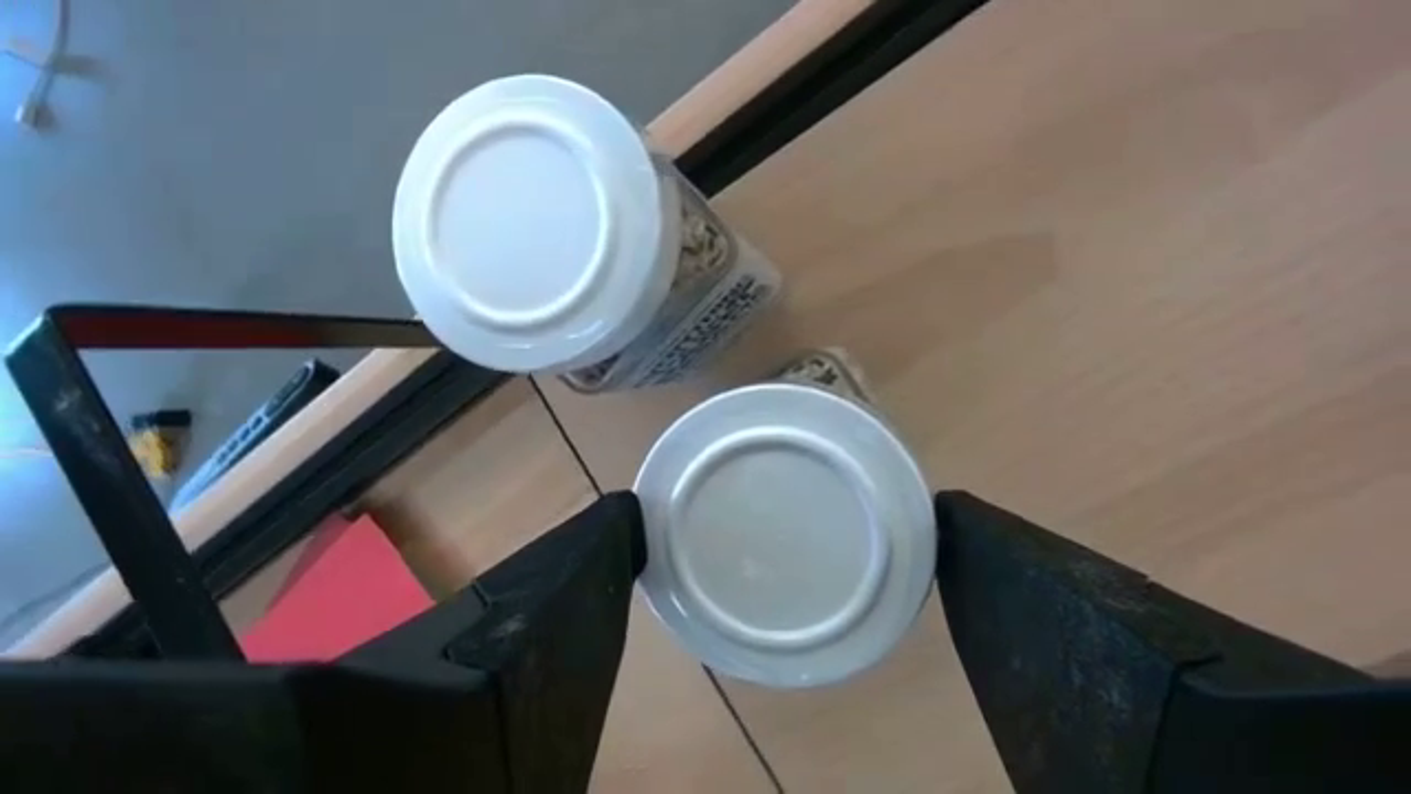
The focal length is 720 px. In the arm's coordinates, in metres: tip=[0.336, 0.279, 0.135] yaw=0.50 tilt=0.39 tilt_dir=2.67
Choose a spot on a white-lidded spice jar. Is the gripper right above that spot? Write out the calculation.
White-lidded spice jar: pixel (785, 526)
Going straight down, the gripper lands at: (776, 526)
Offset right in the image ≈ 0.002 m
Offset up in the image ≈ 0.002 m
Image right, in the arm's axes = (cos(yaw), sin(yaw)) = (cos(0.50), sin(0.50)) = (0.878, 0.479)
Image up, in the arm's axes = (-sin(yaw), cos(yaw)) = (-0.479, 0.878)
Move = offset right × image right + offset up × image up = 0.002 × (0.878, 0.479) + 0.002 × (-0.479, 0.878) = (0.001, 0.003) m
New position = tip + move = (0.336, 0.279) + (0.001, 0.003) = (0.337, 0.282) m
Length of the move = √(0.001² + 0.003²) = 0.003 m
Lined up (within 0.02 m)? 0.003 < 0.02, so yes
